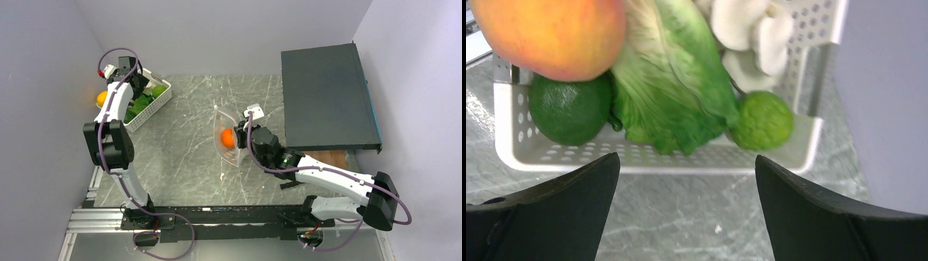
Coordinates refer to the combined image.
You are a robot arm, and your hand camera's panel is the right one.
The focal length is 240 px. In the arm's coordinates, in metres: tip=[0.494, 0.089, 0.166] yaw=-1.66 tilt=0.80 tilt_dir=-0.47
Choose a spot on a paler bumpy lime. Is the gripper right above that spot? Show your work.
Paler bumpy lime: pixel (763, 120)
Spot straight below the gripper: (659, 137)
Offset right in the image: about 0.109 m
Offset up in the image: about 0.014 m
Image right, in the arm's axes = (cos(yaw), sin(yaw)) = (cos(-1.66), sin(-1.66)) = (-0.089, -0.996)
Image up, in the arm's axes = (-sin(yaw), cos(yaw)) = (0.996, -0.089)
Move = offset right * image right + offset up * image up = 0.109 * (-0.089, -0.996) + 0.014 * (0.996, -0.089) = (0.004, -0.110) m
Goal = tip + move = (0.494, 0.089) + (0.004, -0.110) = (0.498, -0.021) m
Distance to move = sqrt(0.004^2 + (-0.110)^2) = 0.110 m
Lined up (within 0.02 m)? 0.110 >= 0.02, so no
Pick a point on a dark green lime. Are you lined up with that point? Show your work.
Dark green lime: pixel (569, 108)
Spot straight below the gripper: (659, 137)
Offset right in the image: about -0.074 m
Offset up in the image: about 0.029 m
Image right, in the arm's axes = (cos(yaw), sin(yaw)) = (cos(-1.66), sin(-1.66)) = (-0.089, -0.996)
Image up, in the arm's axes = (-sin(yaw), cos(yaw)) = (0.996, -0.089)
Move = offset right * image right + offset up * image up = -0.074 * (-0.089, -0.996) + 0.029 * (0.996, -0.089) = (0.035, 0.071) m
Goal = tip + move = (0.494, 0.089) + (0.035, 0.071) = (0.529, 0.160) m
Distance to move = sqrt(0.035^2 + 0.071^2) = 0.079 m
Lined up (within 0.02 m)? 0.079 >= 0.02, so no
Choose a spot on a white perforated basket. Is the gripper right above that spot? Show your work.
White perforated basket: pixel (657, 161)
Spot straight below the gripper: (659, 137)
Offset right in the image: about -0.004 m
Offset up in the image: about -0.022 m
Image right, in the arm's axes = (cos(yaw), sin(yaw)) = (cos(-1.66), sin(-1.66)) = (-0.089, -0.996)
Image up, in the arm's axes = (-sin(yaw), cos(yaw)) = (0.996, -0.089)
Move = offset right * image right + offset up * image up = -0.004 * (-0.089, -0.996) + (-0.022) * (0.996, -0.089) = (-0.022, 0.006) m
Goal = tip + move = (0.494, 0.089) + (-0.022, 0.006) = (0.472, 0.095) m
Distance to move = sqrt((-0.022)^2 + 0.006^2) = 0.023 m
Lined up (within 0.02 m)? 0.023 >= 0.02, so no
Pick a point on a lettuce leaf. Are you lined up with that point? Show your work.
Lettuce leaf: pixel (673, 92)
Spot straight below the gripper: (659, 137)
Offset right in the image: about 0.006 m
Offset up in the image: about 0.043 m
Image right, in the arm's axes = (cos(yaw), sin(yaw)) = (cos(-1.66), sin(-1.66)) = (-0.089, -0.996)
Image up, in the arm's axes = (-sin(yaw), cos(yaw)) = (0.996, -0.089)
Move = offset right * image right + offset up * image up = 0.006 * (-0.089, -0.996) + 0.043 * (0.996, -0.089) = (0.042, -0.010) m
Goal = tip + move = (0.494, 0.089) + (0.042, -0.010) = (0.536, 0.079) m
Distance to move = sqrt(0.042^2 + (-0.010)^2) = 0.043 m
Lined up (within 0.02 m)? 0.043 >= 0.02, so no
